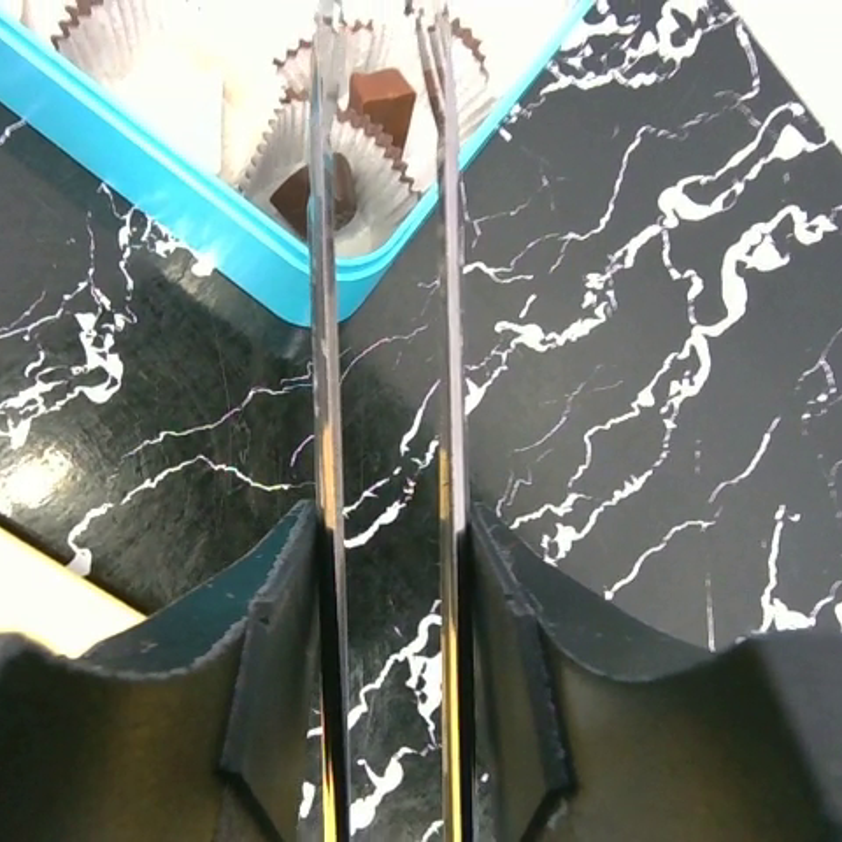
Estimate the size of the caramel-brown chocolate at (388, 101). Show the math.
Physical size ≈ 2.4 cm
Endpoints: (357, 74), (410, 121)
Size in the image = √((410 - 357)² + (121 - 74)²) = 71 px
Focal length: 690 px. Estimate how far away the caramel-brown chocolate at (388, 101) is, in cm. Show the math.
Depth = focal length · physical size / size in the image = 690 · 2.4 / 71 = 23.3 cm
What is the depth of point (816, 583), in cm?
29.7
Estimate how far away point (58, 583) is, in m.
0.212
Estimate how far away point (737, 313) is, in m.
0.305
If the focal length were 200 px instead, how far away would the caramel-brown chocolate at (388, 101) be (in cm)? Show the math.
Depth = focal length · physical size / size in the image = 200 · 2.4 / 71 = 6.8 cm
